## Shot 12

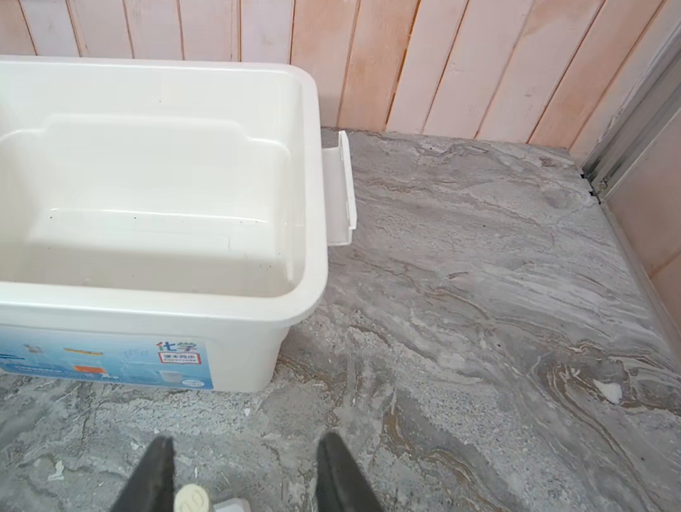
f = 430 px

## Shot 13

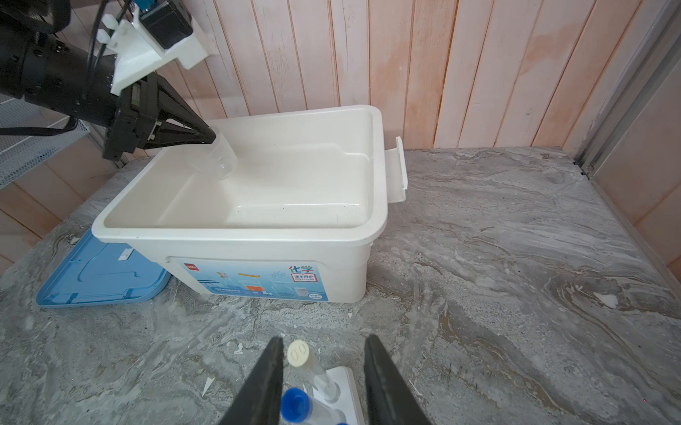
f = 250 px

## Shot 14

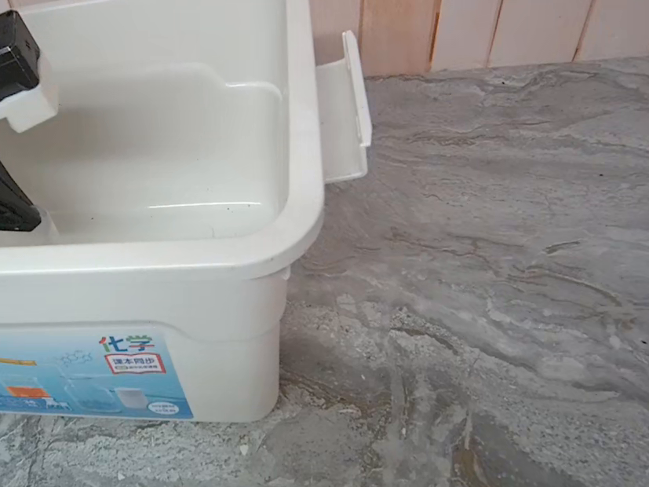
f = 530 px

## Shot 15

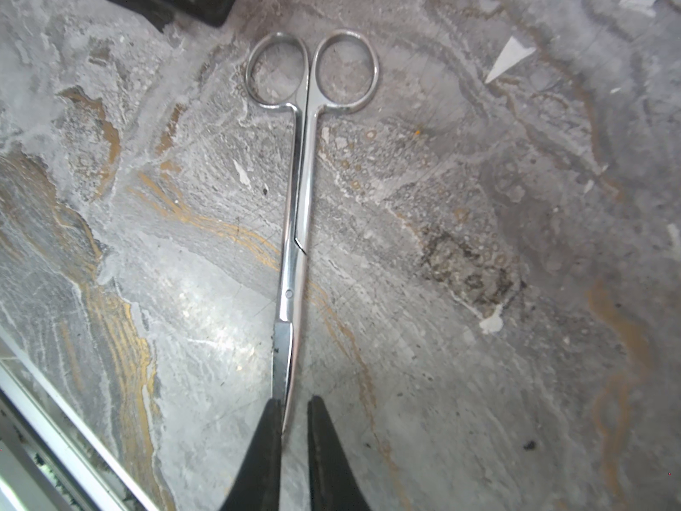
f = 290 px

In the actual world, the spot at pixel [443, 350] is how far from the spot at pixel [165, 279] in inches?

5

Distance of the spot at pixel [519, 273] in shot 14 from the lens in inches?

16

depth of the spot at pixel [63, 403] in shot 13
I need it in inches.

12

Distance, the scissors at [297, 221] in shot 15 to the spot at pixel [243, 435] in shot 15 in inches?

3

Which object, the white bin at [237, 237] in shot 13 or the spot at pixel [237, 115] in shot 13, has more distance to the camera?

spot at pixel [237, 115] in shot 13

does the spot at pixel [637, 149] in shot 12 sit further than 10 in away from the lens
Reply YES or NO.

YES

